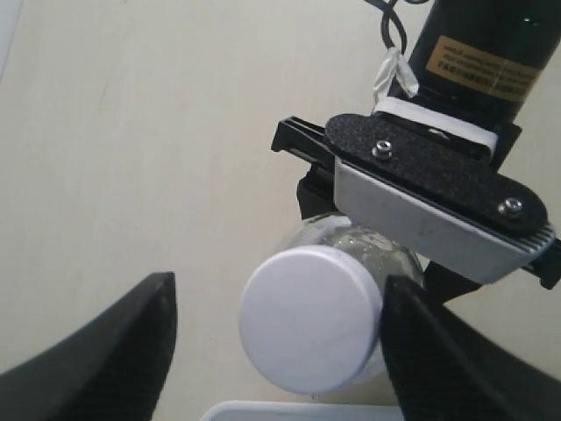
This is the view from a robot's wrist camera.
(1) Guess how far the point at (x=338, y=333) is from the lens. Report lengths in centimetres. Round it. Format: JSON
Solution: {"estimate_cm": 12}
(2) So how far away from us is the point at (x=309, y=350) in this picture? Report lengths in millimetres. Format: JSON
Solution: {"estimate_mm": 125}
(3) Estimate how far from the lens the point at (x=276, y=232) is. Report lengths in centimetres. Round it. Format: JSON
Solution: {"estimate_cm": 38}
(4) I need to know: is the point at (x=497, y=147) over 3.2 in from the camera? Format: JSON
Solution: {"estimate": true}
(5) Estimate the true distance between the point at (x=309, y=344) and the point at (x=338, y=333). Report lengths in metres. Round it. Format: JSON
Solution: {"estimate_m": 0.01}
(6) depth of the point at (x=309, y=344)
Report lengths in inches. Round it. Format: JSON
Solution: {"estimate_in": 5}
